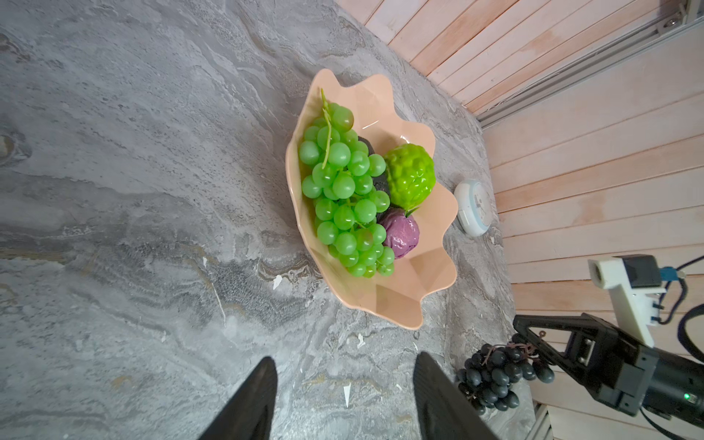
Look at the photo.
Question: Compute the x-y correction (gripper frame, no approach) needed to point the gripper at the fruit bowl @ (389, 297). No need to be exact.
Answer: 0.05 m to the right / 0.09 m down

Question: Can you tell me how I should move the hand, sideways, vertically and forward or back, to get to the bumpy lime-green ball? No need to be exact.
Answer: 0.07 m to the right / 0.03 m up / 0.19 m forward

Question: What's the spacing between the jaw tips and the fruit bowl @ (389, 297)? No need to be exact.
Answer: 0.17 m

